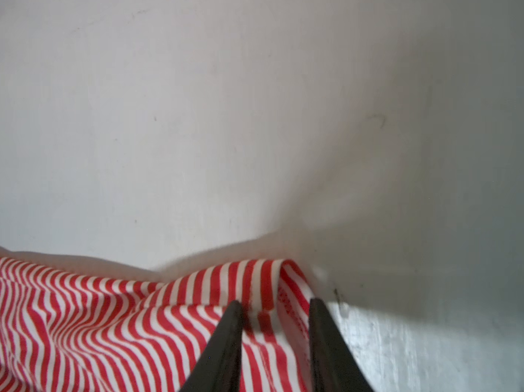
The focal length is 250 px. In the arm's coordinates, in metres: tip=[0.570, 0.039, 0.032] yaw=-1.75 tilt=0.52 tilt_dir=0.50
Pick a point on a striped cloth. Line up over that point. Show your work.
Striped cloth: pixel (22, 330)
Where the gripper would land: (271, 314)
Offset right in the image ~ -0.185 m
Offset up in the image ~ -0.055 m
Image right, in the arm's axes = (cos(yaw), sin(yaw)) = (cos(-1.75), sin(-1.75)) = (-0.178, -0.984)
Image up, in the arm's axes = (-sin(yaw), cos(yaw)) = (0.984, -0.178)
Move = offset right * image right + offset up * image up = -0.185 * (-0.178, -0.984) + (-0.055) * (0.984, -0.178) = (-0.021, 0.192) m
Target = tip + move = (0.570, 0.039) + (-0.021, 0.192) = (0.549, 0.231) m
Distance to move = sqrt((-0.021)**2 + 0.192**2) = 0.193 m
Lined up before moving (within 0.02 m)? 0.193 >= 0.02, so no
